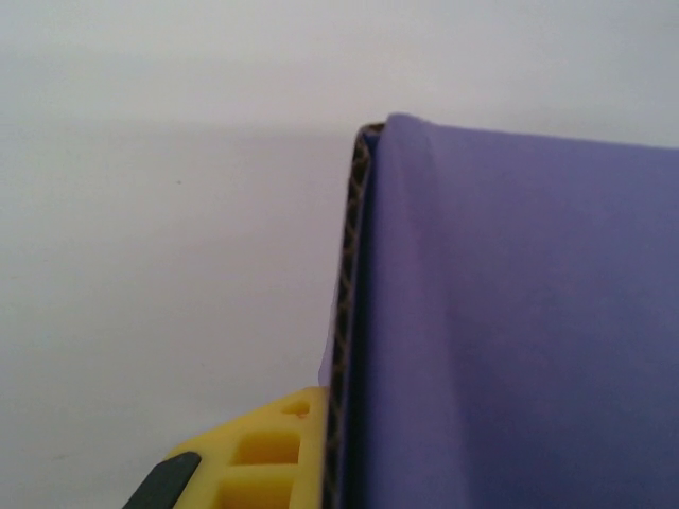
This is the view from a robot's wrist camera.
point (x=116, y=305) distance from viewpoint: 16.1 cm
point (x=225, y=286) camera distance: 17.7 cm
point (x=669, y=121) observed depth: 33.7 cm
measured depth of point (x=116, y=212): 17.6 cm
range to point (x=177, y=121): 20.3 cm
